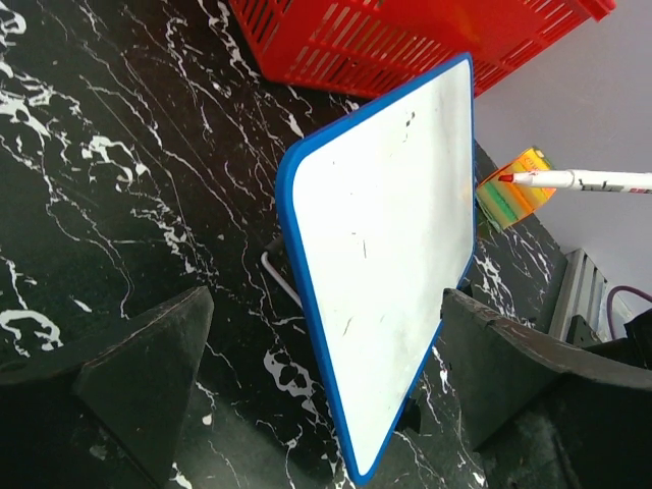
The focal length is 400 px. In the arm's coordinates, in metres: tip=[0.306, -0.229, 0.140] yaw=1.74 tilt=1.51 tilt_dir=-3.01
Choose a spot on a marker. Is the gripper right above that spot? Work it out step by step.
Marker: pixel (585, 180)
Where the gripper would land: (204, 387)
Gap right in the image ≈ 0.102 m
Gap up in the image ≈ 0.064 m
Image right, in the arm's axes = (cos(yaw), sin(yaw)) = (cos(1.74), sin(1.74)) = (-0.168, 0.986)
Image up, in the arm's axes = (-sin(yaw), cos(yaw)) = (-0.986, -0.168)
Move = gap right × image right + gap up × image up = 0.102 × (-0.168, 0.986) + 0.064 × (-0.986, -0.168) = (-0.080, 0.090) m
Target = tip + move = (0.306, -0.229) + (-0.080, 0.090) = (0.226, -0.139) m
Length of the move = √((-0.080)² + 0.090²) = 0.120 m
Lined up (within 0.02 m)? 0.120 ≥ 0.02, so no
